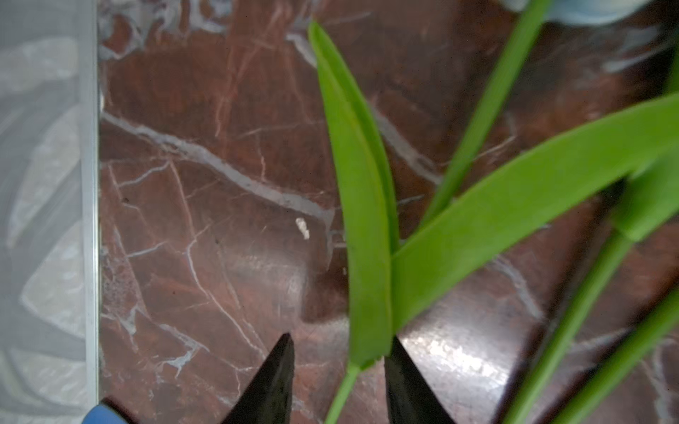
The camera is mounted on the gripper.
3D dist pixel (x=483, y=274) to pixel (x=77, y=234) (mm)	270
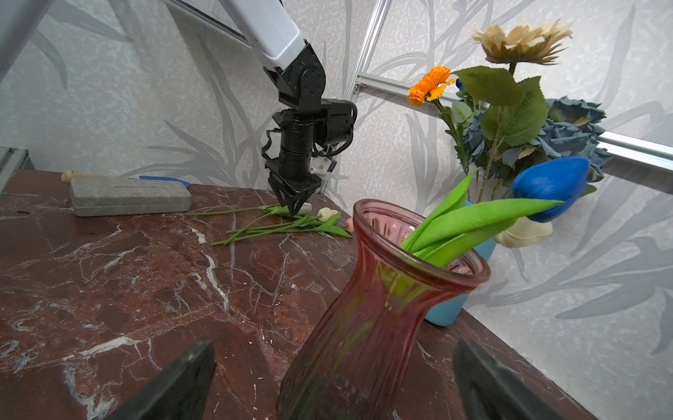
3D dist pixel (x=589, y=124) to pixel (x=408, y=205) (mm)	391
